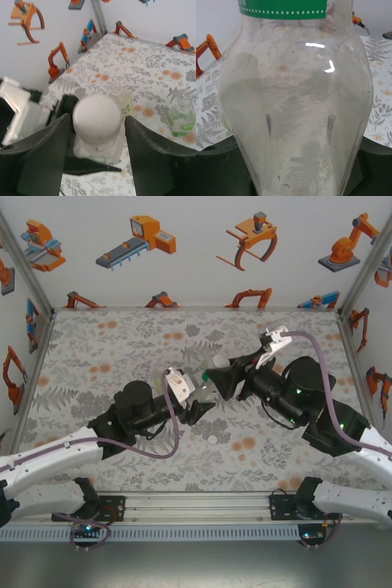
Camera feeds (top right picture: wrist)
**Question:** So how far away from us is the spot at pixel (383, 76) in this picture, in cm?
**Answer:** The camera is 47.0 cm from the spot at pixel (383, 76).

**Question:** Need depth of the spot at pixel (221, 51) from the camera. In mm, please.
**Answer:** Roughly 699 mm.

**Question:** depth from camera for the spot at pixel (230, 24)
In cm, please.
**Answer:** Maybe 69.4 cm.

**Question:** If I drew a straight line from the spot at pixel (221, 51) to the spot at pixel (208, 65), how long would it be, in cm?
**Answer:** About 8.8 cm, straight-line.

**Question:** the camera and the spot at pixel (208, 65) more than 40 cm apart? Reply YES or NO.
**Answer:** YES.

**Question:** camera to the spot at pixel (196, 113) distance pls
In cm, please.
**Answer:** The camera is 50.2 cm from the spot at pixel (196, 113).

